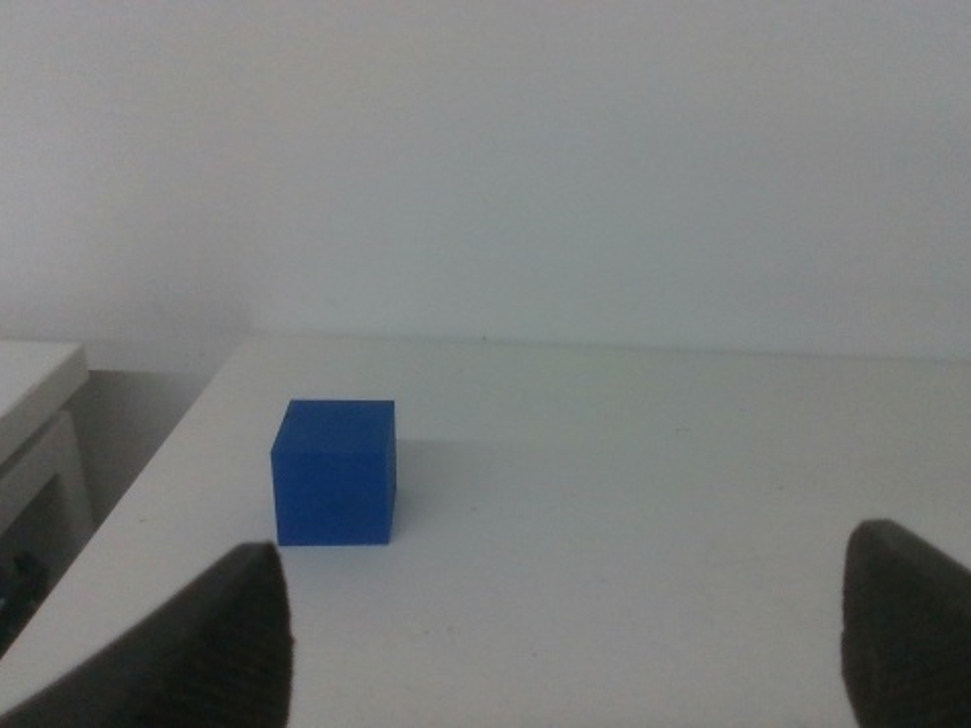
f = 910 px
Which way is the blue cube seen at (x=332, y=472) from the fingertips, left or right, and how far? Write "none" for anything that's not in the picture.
The sideways correction needed to align the end effector with the blue cube seen at (x=332, y=472) is 10.0 cm to the left.
